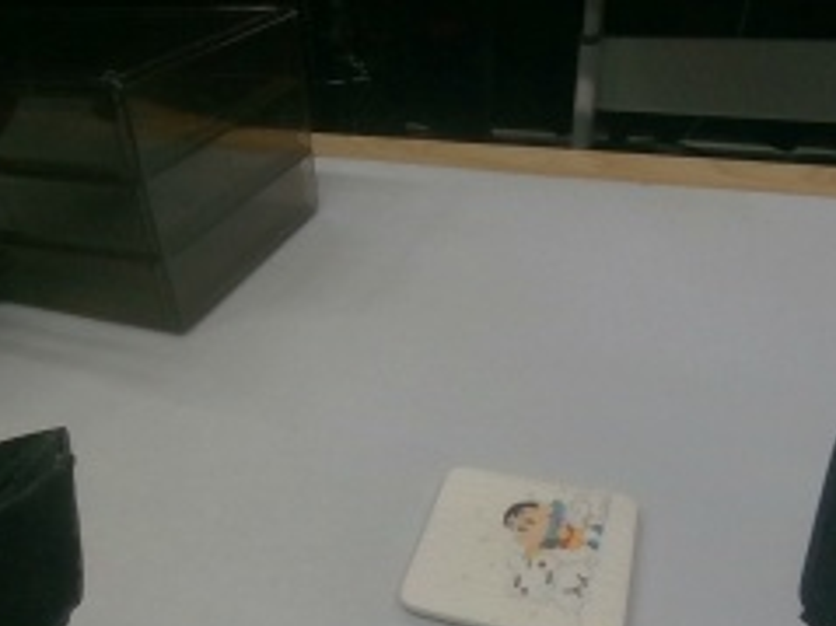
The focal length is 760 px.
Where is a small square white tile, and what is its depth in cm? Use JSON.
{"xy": [522, 561], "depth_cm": 21.1}
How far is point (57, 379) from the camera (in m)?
0.309
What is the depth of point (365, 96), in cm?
193.3
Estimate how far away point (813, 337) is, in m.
0.292
